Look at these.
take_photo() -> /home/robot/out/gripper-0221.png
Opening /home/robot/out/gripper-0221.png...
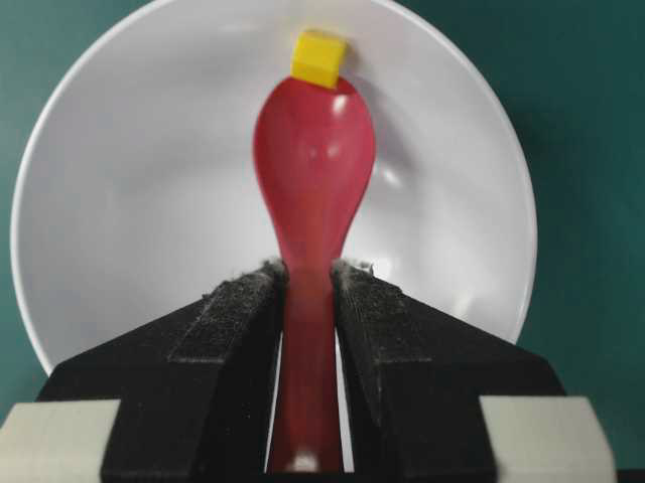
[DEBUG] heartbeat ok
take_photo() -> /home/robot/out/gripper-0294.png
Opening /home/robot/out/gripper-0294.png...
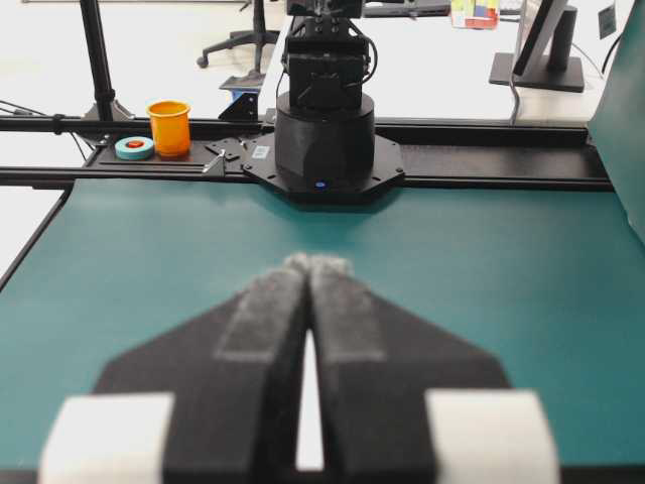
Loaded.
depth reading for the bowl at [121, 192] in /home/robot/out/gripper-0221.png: 22 centimeters
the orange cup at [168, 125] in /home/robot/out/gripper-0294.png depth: 87 centimeters
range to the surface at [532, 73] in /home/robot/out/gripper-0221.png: 25 centimeters
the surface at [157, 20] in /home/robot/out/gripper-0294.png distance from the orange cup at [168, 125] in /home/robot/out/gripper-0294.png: 312 centimeters
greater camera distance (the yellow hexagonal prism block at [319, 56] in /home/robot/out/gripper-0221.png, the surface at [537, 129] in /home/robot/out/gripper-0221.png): the surface at [537, 129] in /home/robot/out/gripper-0221.png
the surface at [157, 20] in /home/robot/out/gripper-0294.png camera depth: 368 centimeters
